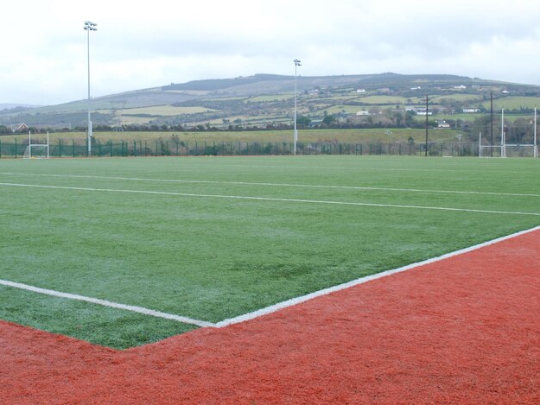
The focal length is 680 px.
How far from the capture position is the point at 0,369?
401cm

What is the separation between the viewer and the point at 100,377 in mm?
3835

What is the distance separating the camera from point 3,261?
293 inches

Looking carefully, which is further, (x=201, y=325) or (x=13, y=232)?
(x=13, y=232)

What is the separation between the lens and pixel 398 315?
518cm

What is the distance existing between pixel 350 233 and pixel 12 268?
4.58 metres

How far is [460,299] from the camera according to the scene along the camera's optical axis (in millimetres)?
5720

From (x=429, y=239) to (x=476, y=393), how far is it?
18.3 ft

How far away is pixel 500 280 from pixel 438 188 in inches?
491

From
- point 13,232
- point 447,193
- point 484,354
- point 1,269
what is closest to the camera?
point 484,354

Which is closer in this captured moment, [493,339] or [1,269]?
[493,339]

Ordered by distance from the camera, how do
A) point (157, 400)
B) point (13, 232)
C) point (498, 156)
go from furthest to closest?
1. point (498, 156)
2. point (13, 232)
3. point (157, 400)

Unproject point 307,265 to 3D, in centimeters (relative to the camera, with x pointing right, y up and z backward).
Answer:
(39, -67, -719)

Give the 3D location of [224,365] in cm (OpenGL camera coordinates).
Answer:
(-27, -97, -404)

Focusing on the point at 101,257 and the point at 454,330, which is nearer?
the point at 454,330

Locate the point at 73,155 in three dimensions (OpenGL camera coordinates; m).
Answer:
(-17.04, 4.13, -58.90)

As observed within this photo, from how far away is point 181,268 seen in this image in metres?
7.04

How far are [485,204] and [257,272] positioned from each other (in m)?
8.61

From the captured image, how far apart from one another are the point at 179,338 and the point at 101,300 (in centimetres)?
129

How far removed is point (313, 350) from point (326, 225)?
20.2ft

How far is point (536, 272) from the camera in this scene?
6.85 metres

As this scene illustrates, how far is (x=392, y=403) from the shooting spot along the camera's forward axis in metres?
3.48

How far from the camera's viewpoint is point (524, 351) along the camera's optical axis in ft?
14.2
